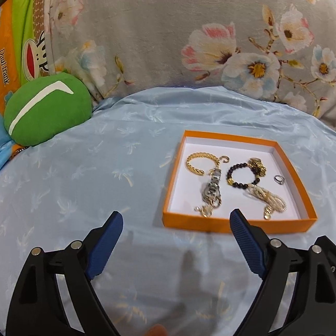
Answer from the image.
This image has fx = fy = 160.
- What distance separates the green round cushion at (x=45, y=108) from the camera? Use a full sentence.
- The estimated depth of the green round cushion at (x=45, y=108) from the camera is 377mm.
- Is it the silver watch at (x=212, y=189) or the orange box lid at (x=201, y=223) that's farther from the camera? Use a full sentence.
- In terms of distance to the camera, between the silver watch at (x=212, y=189) and the orange box lid at (x=201, y=223) the larger belongs to the silver watch.
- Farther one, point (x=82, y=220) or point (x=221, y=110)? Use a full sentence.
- Ranking point (x=82, y=220) and point (x=221, y=110) by depth, the farther comes out as point (x=221, y=110).
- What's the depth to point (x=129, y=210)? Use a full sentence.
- The distance from the camera to point (x=129, y=210) is 205mm.
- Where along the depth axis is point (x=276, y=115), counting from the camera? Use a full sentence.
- The distance from the camera to point (x=276, y=115) is 403mm.
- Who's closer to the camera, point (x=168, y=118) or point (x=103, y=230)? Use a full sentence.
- Depth-wise, of point (x=168, y=118) and point (x=103, y=230), the nearer is point (x=103, y=230).
